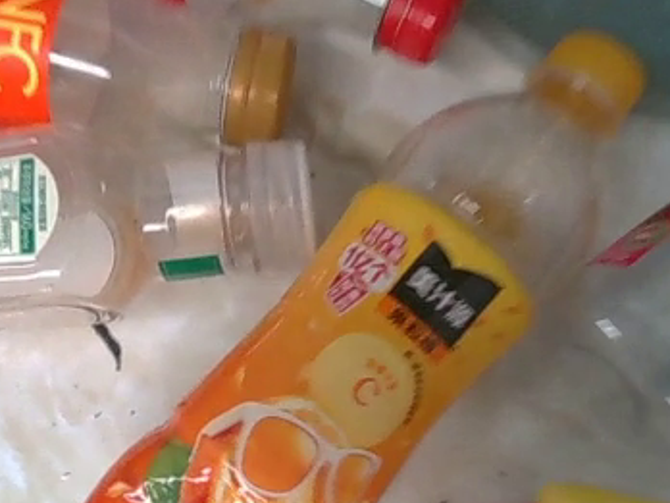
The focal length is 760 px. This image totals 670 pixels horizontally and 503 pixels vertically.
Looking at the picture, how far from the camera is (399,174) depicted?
21.7 centimetres

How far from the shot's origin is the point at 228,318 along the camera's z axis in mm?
257

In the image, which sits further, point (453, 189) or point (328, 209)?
point (328, 209)

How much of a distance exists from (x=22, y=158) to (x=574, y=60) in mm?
169

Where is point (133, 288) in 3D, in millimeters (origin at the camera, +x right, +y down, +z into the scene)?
(-63, 11, 233)

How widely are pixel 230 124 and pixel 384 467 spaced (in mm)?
115

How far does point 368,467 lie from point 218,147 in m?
0.109

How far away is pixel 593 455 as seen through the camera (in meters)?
0.247

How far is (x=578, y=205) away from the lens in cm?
23.1

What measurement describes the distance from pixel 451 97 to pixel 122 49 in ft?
0.386

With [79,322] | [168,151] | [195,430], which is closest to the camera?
[195,430]

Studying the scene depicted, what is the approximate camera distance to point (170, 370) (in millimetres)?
253

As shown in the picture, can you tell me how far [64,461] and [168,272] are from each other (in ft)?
0.249

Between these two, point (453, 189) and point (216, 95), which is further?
point (216, 95)

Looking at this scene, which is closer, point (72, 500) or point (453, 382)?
point (453, 382)

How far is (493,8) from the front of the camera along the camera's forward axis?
0.262 m

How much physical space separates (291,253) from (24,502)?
122 mm

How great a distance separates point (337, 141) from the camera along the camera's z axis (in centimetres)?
27.4

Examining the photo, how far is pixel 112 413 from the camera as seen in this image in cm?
24.9

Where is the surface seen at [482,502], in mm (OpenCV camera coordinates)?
(45, 78, 243)

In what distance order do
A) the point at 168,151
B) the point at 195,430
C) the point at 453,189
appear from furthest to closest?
the point at 168,151 > the point at 453,189 > the point at 195,430

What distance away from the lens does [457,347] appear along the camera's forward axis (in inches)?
7.92

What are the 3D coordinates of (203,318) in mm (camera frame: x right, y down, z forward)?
(-45, 23, 257)
